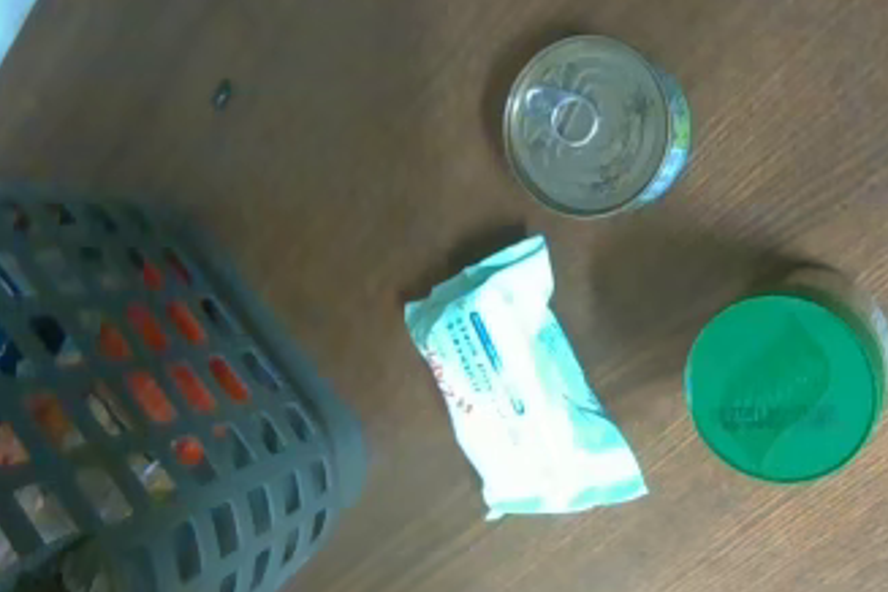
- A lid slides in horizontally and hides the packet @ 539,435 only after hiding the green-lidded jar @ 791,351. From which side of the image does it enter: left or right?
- Right
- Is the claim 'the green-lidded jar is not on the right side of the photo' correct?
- No
